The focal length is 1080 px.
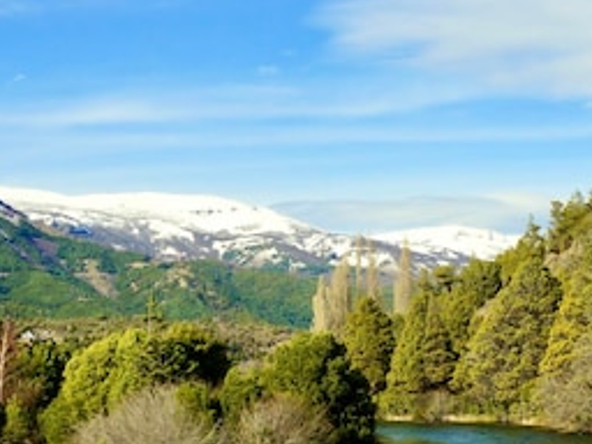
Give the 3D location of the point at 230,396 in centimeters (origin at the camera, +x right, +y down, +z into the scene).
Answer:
(-316, 849, 5303)

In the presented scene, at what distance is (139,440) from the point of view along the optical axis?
160ft

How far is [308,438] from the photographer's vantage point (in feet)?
167

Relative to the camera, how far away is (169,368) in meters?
63.0

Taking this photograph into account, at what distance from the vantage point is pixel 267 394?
53423 millimetres

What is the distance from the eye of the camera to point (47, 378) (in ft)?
250

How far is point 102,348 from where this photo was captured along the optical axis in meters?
65.5

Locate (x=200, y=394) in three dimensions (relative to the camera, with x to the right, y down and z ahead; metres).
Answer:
(-4.43, 8.06, 51.14)

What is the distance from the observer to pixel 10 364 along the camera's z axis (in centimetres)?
7977

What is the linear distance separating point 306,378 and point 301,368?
70cm

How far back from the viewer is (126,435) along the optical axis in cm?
4875

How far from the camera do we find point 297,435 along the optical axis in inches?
1960

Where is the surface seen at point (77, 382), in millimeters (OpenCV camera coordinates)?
(-12623, 9431, 64965)
